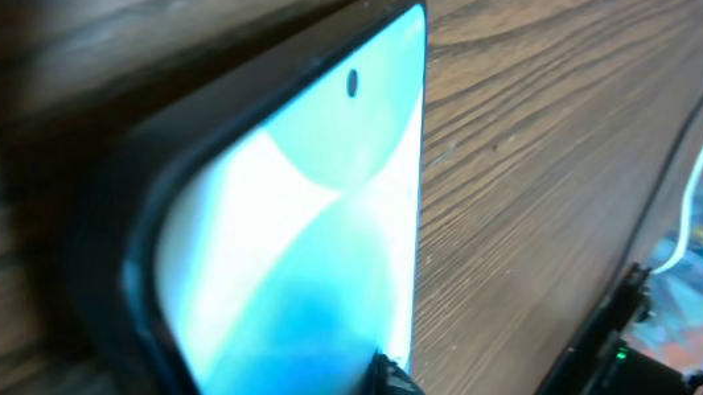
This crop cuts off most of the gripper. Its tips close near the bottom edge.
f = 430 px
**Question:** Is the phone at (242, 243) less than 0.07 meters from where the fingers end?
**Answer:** Yes.

